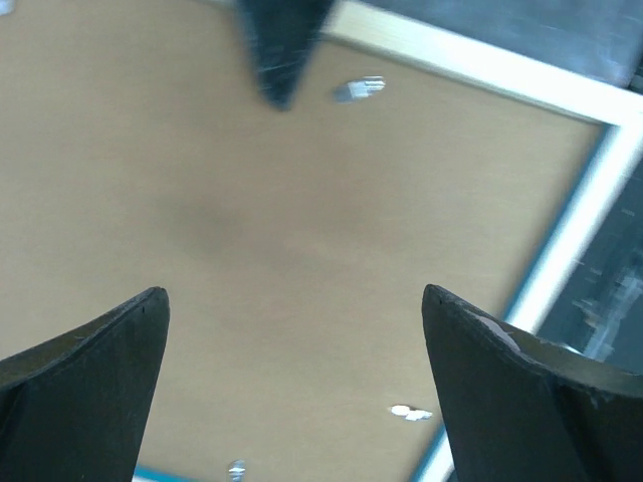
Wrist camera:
From the end effector fingertips to the brown backing board located at (90, 170) it is 15.8 cm.
